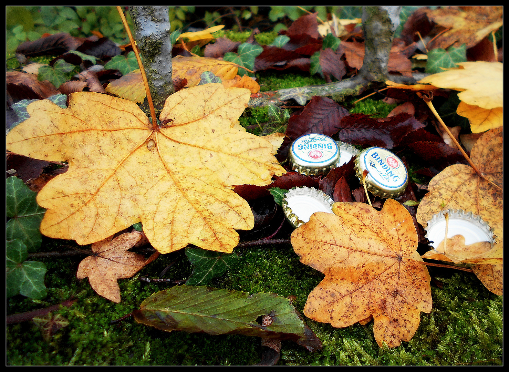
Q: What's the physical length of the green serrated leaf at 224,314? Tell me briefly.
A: I make the green serrated leaf at 224,314 about 2.8 in.
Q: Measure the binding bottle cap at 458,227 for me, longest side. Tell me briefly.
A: 1.5 in.
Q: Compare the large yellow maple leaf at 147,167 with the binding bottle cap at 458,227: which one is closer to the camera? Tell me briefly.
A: Looks like the large yellow maple leaf.
